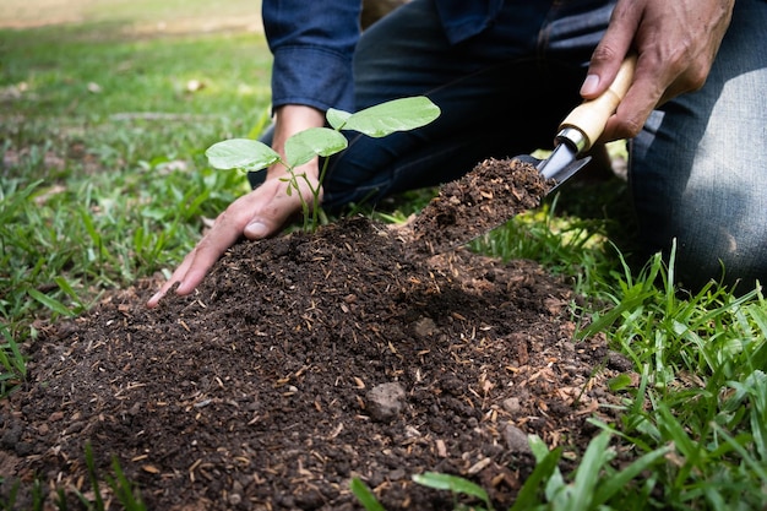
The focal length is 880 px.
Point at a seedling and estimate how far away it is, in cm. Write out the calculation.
Pixel: (322, 145)
Edge pixels: (215, 167), (438, 108)
Size in pixels = √((438 - 215)² + (167 - 108)²) = 231 px
Actual size ≈ 21.9 cm
Depth = focal length × actual size / size in pixels = 880 × 21.9 / 231 = 83.4 cm
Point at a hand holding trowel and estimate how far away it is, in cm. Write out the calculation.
Pixel: (516, 175)
Edge pixels: (423, 244), (634, 68)
Size in pixels = √((634 - 423)² + (244 - 68)²) = 275 px
Actual size ≈ 26.2 cm
Depth = focal length × actual size / size in pixels = 880 × 26.2 / 275 = 83.8 cm
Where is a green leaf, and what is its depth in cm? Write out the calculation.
Pixel: (393, 117)
Edge pixels: (344, 126), (439, 108)
Size in pixels = √((439 - 344)² + (126 - 108)²) = 97 px
Actual size ≈ 9.1 cm
Depth = focal length × actual size / size in pixels = 880 × 9.1 / 97 = 82.6 cm
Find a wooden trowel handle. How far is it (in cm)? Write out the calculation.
Pixel: (600, 107)
Edge pixels: (578, 151), (635, 55)
Size in pixels = √((635 - 578)² + (151 - 55)²) = 112 px
Actual size ≈ 10.6 cm
Depth = focal length × actual size / size in pixels = 880 × 10.6 / 112 = 83.3 cm
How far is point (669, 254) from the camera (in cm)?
99.1
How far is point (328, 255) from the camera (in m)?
0.870
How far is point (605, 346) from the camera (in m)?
0.832
